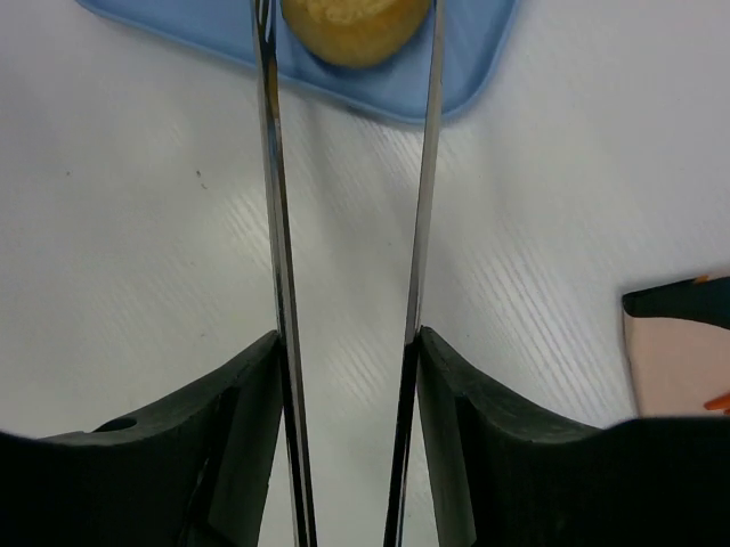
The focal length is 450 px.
how far past the point at x=86, y=513 is the point at x=183, y=344, depth-wise
A) 20.1 centimetres B) 37.3 centimetres C) 10.9 centimetres
A) 20.1 centimetres
How far is the point at x=183, y=344 to the point at x=82, y=219?
A) 3.5 centimetres B) 2.2 centimetres C) 5.5 centimetres D) 8.7 centimetres
D) 8.7 centimetres
Determine whether the point at x=82, y=219 or the point at x=432, y=439 is closer to the camera.
A) the point at x=432, y=439 B) the point at x=82, y=219
A) the point at x=432, y=439
Is the point at x=216, y=305 nearer the camera than the point at x=183, y=415, or is it the reverse?
A) the point at x=183, y=415 B) the point at x=216, y=305
A) the point at x=183, y=415
What's the distance from my viewpoint to the point at x=82, y=111?
A) 23.3 centimetres B) 2.8 centimetres C) 11.4 centimetres D) 5.6 centimetres
A) 23.3 centimetres
What's the 3D distance the point at x=216, y=305 to the point at x=183, y=415?
A) 35.9 centimetres B) 17.3 centimetres C) 8.3 centimetres
B) 17.3 centimetres
